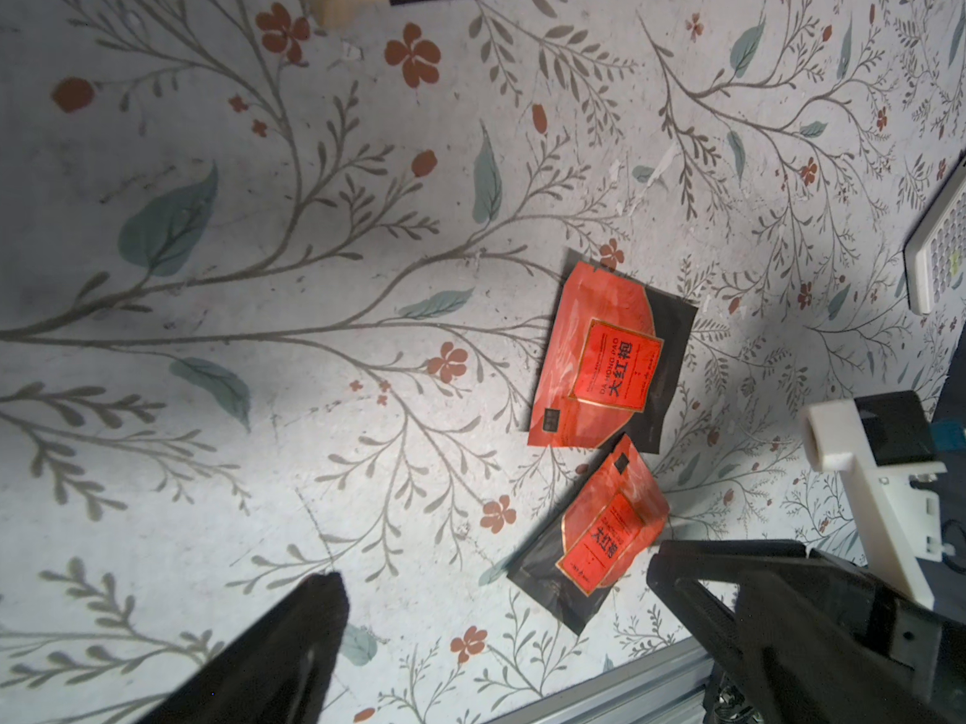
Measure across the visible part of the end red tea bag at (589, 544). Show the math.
True span ~ 8.8 cm
Edge pixels: (541, 603), (650, 471)
Span in the image = sqrt((650 - 541)**2 + (603 - 471)**2) = 171 px
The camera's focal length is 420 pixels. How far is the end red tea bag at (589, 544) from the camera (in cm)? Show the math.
Depth = focal length * true span / span in the image = 420 * 8.8 / 171 = 21.6 cm
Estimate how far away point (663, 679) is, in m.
0.306
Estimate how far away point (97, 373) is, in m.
0.110
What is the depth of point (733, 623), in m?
0.209
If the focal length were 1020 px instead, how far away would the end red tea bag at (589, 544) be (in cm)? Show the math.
Depth = focal length * true span / span in the image = 1020 * 8.8 / 171 = 52.5 cm
